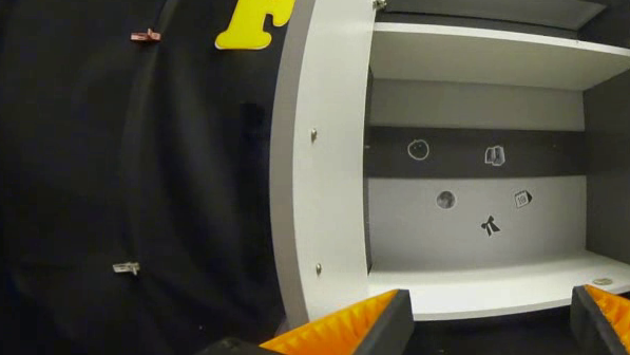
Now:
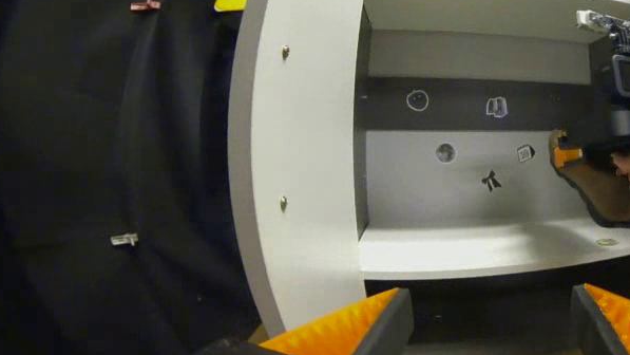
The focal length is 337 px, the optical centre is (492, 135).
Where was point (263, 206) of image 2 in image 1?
[302, 277]
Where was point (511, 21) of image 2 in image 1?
[508, 72]
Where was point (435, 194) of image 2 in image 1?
[436, 239]
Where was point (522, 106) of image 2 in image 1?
[519, 154]
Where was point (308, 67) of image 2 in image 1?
[328, 138]
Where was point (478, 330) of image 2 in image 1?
out of view
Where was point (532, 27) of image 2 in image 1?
[528, 77]
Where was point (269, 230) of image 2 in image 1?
[307, 297]
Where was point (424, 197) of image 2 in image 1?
[425, 241]
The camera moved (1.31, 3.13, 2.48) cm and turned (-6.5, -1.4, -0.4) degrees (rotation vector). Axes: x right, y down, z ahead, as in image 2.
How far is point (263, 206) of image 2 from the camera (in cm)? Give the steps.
Match in image 1: (302, 277)
Lens distortion: too large to triangulate
Depth ≈ 14.1 cm
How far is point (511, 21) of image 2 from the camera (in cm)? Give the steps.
Match in image 1: (508, 72)
Lens distortion: too large to triangulate
Depth ≈ 61.4 cm
